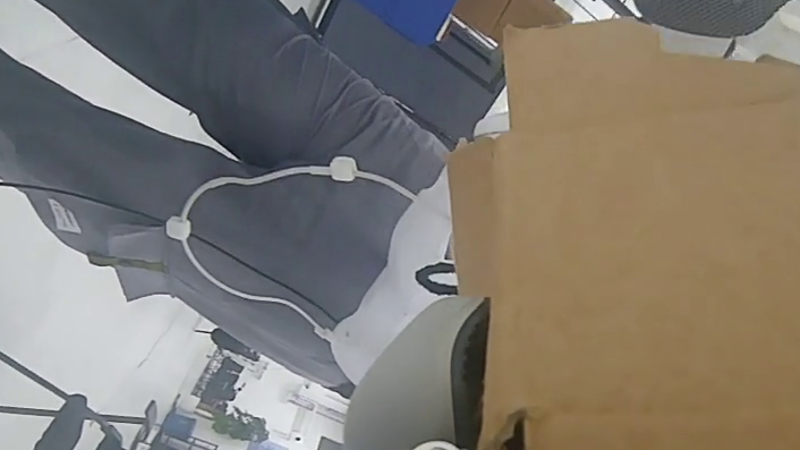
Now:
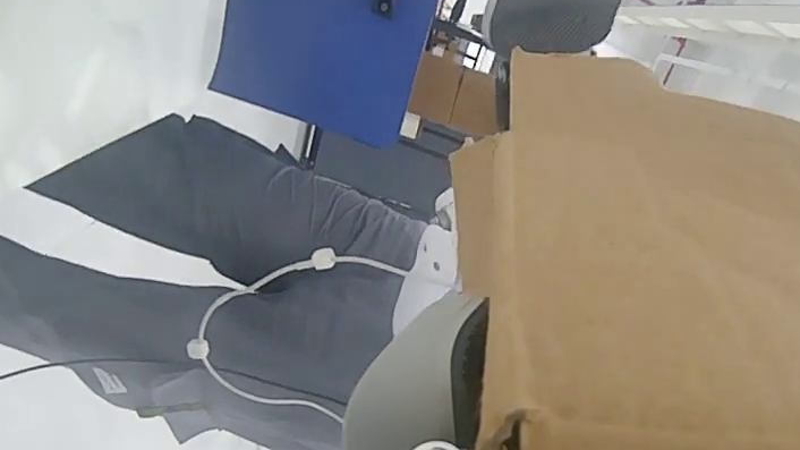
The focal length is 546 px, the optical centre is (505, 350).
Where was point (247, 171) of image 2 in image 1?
[259, 28]
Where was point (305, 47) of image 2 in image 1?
out of view
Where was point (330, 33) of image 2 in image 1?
out of view
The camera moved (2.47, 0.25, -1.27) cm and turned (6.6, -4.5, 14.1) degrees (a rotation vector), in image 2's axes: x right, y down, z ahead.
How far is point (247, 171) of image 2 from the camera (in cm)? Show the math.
Match in image 1: (259, 28)
Lens distortion: too large to triangulate
Depth by eye ~ 84.0 cm
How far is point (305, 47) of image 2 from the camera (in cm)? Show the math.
Match in image 1: out of view, so can't triangulate
Depth by eye ~ 54.8 cm
